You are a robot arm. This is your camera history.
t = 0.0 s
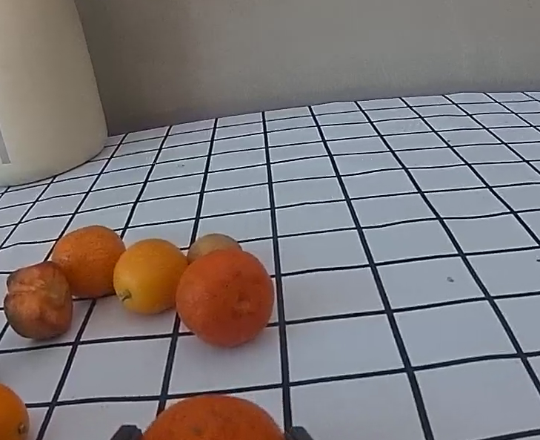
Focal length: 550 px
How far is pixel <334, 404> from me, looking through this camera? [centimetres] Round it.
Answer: 19
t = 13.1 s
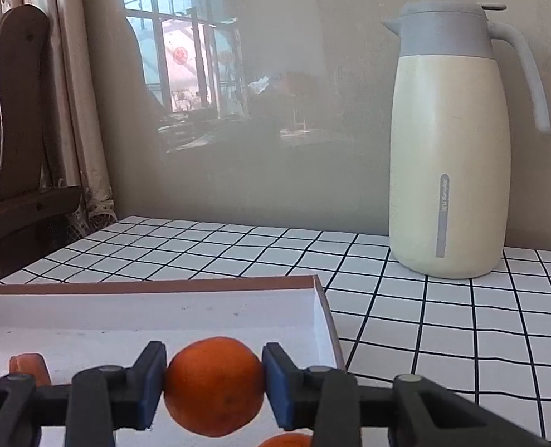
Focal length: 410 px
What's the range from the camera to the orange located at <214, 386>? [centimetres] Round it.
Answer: 11
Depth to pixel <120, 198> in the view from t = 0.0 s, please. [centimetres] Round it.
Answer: 40
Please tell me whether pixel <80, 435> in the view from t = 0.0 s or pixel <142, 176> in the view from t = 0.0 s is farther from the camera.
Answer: pixel <142, 176> in the view from t = 0.0 s
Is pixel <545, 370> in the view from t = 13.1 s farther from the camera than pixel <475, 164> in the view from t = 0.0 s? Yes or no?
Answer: No.
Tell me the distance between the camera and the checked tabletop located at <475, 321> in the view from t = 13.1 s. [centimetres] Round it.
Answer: 32
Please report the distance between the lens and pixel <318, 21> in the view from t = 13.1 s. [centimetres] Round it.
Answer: 50
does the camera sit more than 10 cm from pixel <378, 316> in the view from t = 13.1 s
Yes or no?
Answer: Yes.
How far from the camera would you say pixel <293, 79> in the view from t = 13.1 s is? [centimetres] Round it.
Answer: 54
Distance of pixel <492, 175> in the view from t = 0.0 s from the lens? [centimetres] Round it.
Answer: 36
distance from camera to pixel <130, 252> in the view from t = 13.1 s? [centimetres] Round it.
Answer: 51
